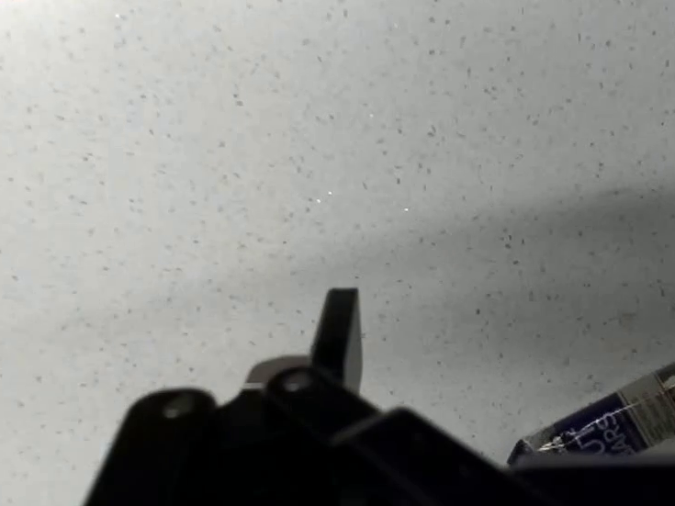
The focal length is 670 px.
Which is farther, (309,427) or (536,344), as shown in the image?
(536,344)

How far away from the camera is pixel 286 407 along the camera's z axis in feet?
0.35

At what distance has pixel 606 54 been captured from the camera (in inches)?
12.49

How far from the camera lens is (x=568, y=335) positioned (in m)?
0.36

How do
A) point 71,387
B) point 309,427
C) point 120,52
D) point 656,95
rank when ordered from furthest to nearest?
1. point 71,387
2. point 120,52
3. point 656,95
4. point 309,427

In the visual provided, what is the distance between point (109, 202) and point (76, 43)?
0.08 m

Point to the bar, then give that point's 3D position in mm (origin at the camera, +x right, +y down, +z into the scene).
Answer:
[638,408], at (162, 84, 346)

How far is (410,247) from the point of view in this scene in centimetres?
35.8

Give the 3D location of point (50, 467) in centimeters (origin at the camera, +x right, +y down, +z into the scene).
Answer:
(-16.9, 12.8, 42.5)

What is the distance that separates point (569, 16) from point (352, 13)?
0.351 ft

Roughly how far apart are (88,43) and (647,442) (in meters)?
0.36

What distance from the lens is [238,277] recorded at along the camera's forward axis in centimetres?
37.6

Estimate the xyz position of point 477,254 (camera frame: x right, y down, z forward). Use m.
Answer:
(0.075, 0.001, 0.354)

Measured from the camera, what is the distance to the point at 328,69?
0.34 meters

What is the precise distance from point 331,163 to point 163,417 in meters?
0.26

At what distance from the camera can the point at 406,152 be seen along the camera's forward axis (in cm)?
34.5

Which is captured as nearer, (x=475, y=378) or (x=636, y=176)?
(x=636, y=176)

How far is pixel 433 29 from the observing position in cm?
32.6
